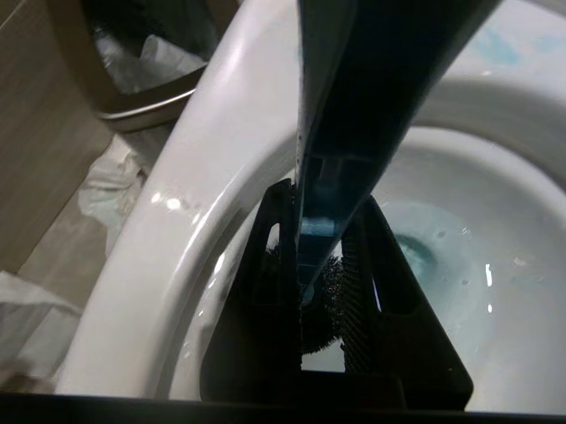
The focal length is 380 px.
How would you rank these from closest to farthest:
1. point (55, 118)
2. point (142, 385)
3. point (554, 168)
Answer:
point (142, 385)
point (554, 168)
point (55, 118)

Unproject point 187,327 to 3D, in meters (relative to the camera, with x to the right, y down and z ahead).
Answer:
(-0.056, 0.068, 0.220)

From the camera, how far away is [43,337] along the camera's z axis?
532 mm

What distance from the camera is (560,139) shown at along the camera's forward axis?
0.749 ft

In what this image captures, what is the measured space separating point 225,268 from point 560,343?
0.809ft

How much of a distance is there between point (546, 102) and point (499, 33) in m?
0.05

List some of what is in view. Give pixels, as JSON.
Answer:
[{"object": "toilet brush", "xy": [325, 310]}]

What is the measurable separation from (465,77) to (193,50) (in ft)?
1.30

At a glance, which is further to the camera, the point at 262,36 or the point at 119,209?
the point at 119,209

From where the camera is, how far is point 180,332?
0.21 metres

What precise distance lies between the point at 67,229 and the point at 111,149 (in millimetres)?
143

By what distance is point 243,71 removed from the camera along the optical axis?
0.21 meters

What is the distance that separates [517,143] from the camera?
0.805 ft

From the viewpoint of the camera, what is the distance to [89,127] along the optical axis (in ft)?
1.90

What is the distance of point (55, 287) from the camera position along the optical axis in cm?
57.8

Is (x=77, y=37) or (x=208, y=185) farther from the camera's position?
(x=77, y=37)

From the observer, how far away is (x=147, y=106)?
34.2cm

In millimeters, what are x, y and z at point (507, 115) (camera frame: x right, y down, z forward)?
(137, -59, 230)
